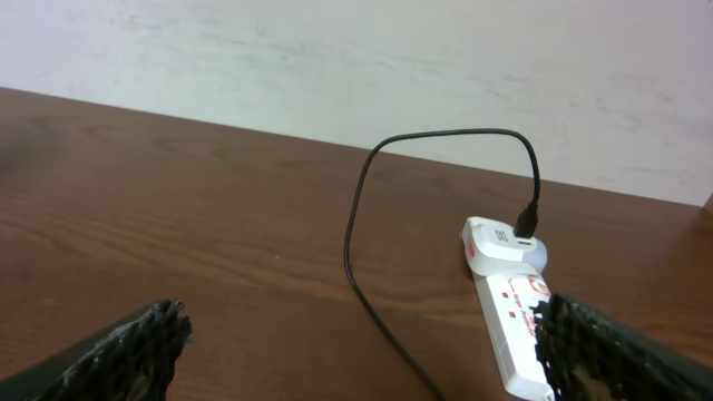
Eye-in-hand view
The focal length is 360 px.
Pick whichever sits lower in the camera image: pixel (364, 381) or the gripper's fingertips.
In the camera image, pixel (364, 381) appears lower than the gripper's fingertips.
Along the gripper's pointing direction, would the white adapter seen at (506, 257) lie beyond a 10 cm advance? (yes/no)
Yes
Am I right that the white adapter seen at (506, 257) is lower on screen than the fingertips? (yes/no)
No.
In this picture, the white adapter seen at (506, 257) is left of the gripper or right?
Looks like right.
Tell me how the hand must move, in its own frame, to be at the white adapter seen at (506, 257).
Move 13.8 cm to the right, 11.4 cm down and 20.5 cm forward.
